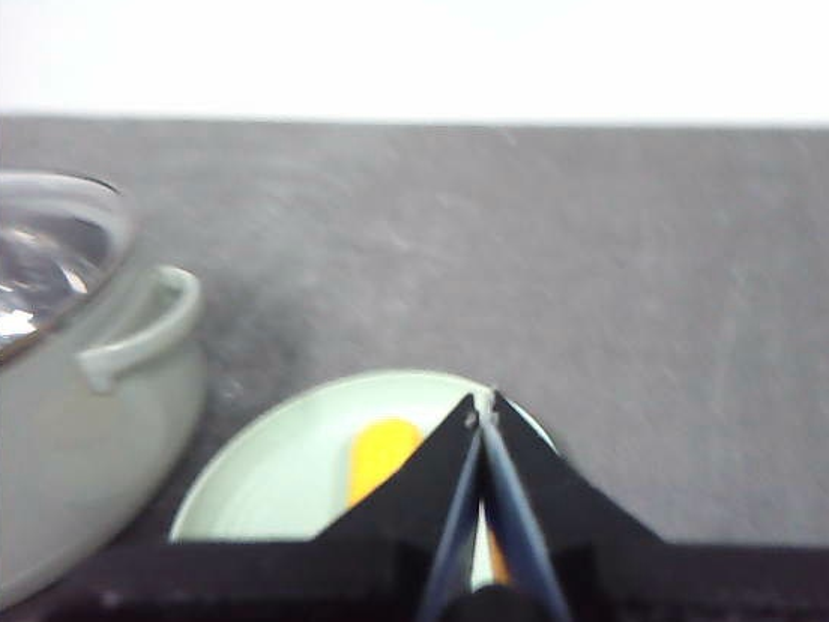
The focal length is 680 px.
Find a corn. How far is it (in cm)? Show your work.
Pixel: (386, 454)
Opposite edges: (347, 482), (408, 421)
Span in the image = sqrt((408 - 347)^2 + (482 - 421)^2) = 86 px
Actual span: about 4.6 cm
Depth = focal length * actual span / span in the image = 680 * 4.6 / 86 = 36.4 cm
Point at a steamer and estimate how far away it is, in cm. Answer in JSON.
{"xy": [68, 416], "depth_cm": 30.8}
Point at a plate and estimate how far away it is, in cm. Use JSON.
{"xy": [263, 475], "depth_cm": 38.7}
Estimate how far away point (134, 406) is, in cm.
34.0
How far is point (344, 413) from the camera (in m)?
0.415
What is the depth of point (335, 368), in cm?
47.3
